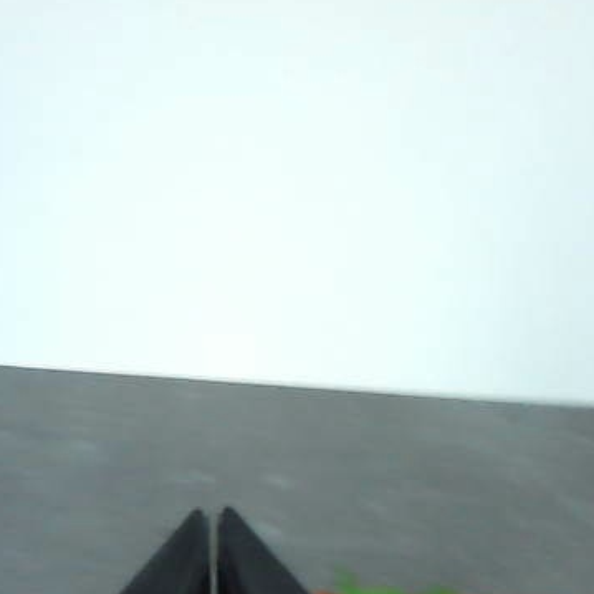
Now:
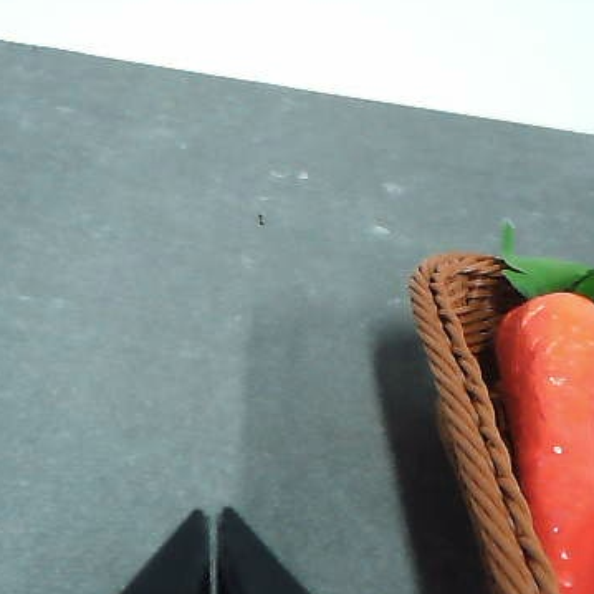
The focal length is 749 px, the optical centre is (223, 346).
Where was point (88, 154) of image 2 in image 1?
[21, 483]
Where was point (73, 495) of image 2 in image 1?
out of view
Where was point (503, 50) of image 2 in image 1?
[359, 341]
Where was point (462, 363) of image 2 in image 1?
out of view
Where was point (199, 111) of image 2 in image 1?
[114, 418]
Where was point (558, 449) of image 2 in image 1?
out of view
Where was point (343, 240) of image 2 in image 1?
hidden
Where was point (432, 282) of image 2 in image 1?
out of view
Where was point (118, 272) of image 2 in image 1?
out of view
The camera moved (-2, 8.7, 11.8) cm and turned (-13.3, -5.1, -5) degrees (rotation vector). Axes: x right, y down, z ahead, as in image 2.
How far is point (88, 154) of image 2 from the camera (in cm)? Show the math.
In image 1: (21, 483)
Lens distortion: small
Without the rotation = (21, 483) rotated by (13.3, 5.1, 5) degrees = (90, 292)
Parallax in y = 292 - 154 = 138 px
Pixels from centre = 292 - 346 = -54 px
Depth = (focal length * move down - pixels from centre * move ahead) / parallax = (749 * 8.7 - (-54) * 11.8) / 138 = (6516.3 - (-637.2)) / 138 = 7153.5 / 138 = 51.8 cm
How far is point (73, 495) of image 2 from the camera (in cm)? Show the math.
In image 1: out of view, so can't triangulate
Estimated depth ≈ 27.3 cm
